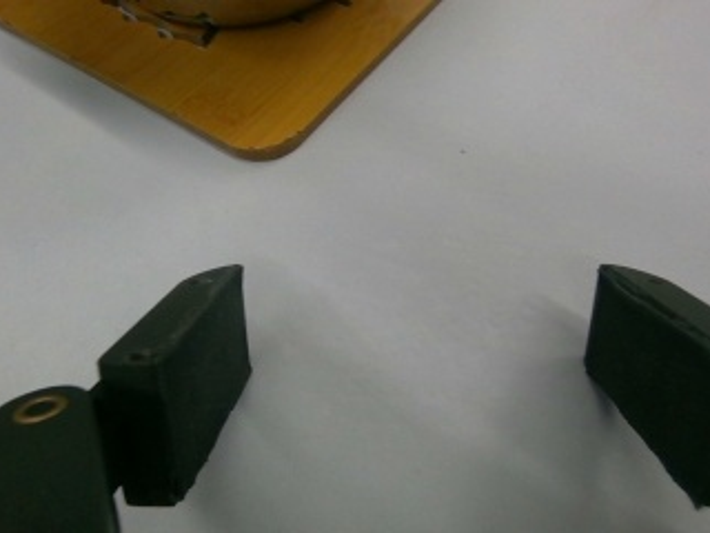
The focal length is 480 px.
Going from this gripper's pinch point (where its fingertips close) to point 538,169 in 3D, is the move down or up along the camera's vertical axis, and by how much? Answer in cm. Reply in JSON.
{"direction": "up", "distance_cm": 3.4}

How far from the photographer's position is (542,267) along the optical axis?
0.111m

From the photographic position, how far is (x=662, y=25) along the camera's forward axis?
0.151 m

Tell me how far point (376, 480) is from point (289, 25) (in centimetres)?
13.5

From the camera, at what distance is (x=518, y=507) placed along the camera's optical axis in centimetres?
8.8

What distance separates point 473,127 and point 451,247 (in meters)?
0.040

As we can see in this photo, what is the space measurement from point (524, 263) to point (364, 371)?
0.150 feet

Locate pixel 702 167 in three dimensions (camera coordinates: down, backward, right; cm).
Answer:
(-2.6, -12.3, 9.2)

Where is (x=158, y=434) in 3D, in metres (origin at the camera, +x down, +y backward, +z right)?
(0.022, -0.064, -0.026)

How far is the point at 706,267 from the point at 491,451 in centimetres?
6.9

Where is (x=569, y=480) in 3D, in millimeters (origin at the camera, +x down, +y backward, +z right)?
(41, -89, 41)

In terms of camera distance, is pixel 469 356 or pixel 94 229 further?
pixel 94 229

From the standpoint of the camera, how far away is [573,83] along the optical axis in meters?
0.140

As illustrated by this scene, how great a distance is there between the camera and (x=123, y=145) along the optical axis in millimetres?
137

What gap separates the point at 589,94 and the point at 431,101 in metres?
0.046

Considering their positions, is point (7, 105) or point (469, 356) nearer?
point (469, 356)

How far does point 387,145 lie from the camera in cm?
13.2

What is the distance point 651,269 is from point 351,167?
7.8 centimetres

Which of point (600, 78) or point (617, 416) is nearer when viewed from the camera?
point (617, 416)

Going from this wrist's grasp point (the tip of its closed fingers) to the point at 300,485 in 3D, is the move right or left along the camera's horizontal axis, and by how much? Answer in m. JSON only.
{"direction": "left", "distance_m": 0.025}

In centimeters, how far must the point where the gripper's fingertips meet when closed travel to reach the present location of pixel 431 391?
2.2

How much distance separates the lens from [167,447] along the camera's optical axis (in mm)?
65

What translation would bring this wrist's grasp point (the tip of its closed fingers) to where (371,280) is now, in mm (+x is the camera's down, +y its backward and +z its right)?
(-5, 0, -10)

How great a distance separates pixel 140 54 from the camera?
0.150 metres

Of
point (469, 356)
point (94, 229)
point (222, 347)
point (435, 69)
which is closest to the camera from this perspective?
point (222, 347)

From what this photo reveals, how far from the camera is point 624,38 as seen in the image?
149 millimetres

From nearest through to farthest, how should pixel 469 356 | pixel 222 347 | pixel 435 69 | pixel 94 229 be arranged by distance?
pixel 222 347
pixel 469 356
pixel 94 229
pixel 435 69
